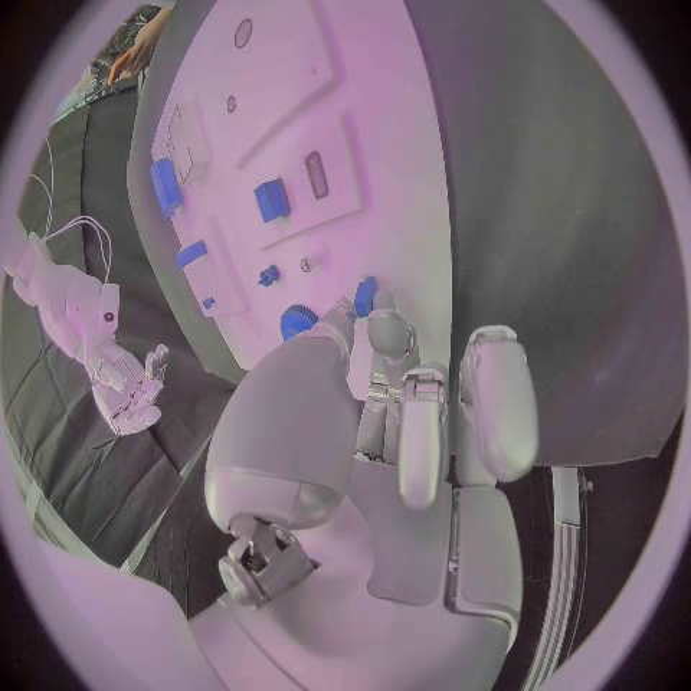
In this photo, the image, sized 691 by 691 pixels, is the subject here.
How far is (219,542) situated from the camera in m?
0.548

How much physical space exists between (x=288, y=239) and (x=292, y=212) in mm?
28

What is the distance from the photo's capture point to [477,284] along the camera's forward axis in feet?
0.363

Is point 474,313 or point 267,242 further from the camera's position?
point 267,242

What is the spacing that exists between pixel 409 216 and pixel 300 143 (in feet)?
0.268

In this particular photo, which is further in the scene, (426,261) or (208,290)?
(208,290)

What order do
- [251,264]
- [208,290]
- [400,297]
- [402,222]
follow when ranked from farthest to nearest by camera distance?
[208,290] > [251,264] > [400,297] > [402,222]

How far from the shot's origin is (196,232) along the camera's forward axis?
18.9cm

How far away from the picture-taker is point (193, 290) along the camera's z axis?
0.905 ft

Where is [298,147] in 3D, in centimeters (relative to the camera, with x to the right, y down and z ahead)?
(-3.3, -10.7, 10.0)

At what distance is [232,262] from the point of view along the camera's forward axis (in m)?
0.203

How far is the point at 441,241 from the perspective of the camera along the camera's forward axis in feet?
0.341

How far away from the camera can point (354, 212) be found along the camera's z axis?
0.388 feet

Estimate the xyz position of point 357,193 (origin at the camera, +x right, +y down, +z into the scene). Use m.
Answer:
(0.005, -0.076, 0.104)

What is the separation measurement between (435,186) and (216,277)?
0.262 meters

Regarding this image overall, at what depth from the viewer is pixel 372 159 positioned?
0.094 meters

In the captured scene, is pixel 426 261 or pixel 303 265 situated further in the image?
pixel 303 265

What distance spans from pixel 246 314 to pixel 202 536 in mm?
925

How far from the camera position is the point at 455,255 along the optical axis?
108mm

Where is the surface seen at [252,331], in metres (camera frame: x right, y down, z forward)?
(-0.146, -0.022, 0.273)

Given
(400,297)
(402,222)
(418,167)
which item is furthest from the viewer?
(400,297)

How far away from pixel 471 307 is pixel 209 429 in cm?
150.9
